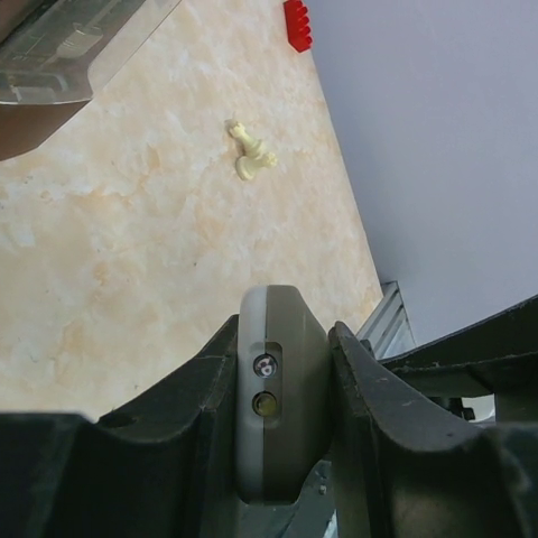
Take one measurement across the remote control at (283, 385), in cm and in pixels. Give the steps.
Actual size ≈ 4.6 cm
Edges: (280, 503), (286, 285)
Size in the image = √((286 − 280)² + (503 − 285)²) = 218 px
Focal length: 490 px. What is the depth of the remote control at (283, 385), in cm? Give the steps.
Depth = focal length × actual size ÷ size in the image = 490 × 4.6 ÷ 218 = 10.3 cm
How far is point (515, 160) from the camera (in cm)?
70.9
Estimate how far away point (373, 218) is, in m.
0.828
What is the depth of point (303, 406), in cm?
10.4
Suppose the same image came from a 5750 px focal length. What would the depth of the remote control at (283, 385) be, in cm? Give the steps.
Depth = focal length × actual size ÷ size in the image = 5750 × 4.6 ÷ 218 = 121.3 cm
